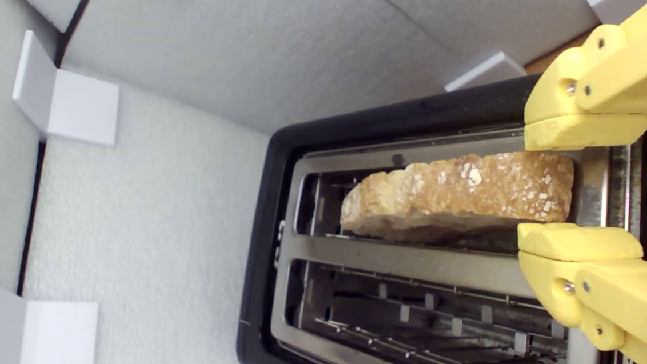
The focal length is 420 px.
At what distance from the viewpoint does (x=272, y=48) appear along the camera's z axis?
447mm

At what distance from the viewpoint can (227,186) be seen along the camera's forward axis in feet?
1.615

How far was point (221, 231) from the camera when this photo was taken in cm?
46.1

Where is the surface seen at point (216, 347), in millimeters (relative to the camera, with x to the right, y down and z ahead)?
(-104, 160, 404)

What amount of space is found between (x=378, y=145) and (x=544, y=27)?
27.0cm

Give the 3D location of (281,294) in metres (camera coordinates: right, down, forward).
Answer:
(-0.035, 0.095, 0.356)

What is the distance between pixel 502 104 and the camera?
0.266 meters

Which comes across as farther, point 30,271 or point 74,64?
point 74,64

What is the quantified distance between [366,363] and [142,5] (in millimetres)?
359

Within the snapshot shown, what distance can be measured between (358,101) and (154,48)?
0.246 meters

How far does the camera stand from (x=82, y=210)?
0.374 meters

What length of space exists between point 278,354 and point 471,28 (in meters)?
0.375

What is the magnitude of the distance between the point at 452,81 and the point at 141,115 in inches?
14.34

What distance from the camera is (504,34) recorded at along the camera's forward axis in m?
0.472

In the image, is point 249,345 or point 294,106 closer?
point 249,345

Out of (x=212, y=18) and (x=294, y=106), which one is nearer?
(x=212, y=18)

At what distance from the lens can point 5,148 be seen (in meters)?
0.332

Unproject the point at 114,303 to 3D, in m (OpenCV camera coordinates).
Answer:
(-0.182, 0.106, 0.361)

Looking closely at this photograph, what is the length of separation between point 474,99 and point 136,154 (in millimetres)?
328

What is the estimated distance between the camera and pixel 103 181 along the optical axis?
15.67 inches

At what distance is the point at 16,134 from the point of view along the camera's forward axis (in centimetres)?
34.7
